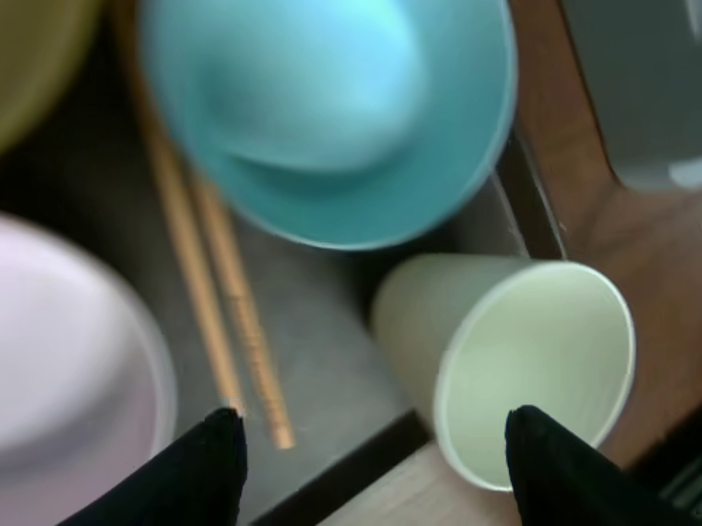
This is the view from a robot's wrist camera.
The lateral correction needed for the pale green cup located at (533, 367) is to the right.
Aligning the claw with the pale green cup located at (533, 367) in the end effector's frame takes 64 millimeters right and 46 millimeters down.
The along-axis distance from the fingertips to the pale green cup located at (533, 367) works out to 79 millimeters.
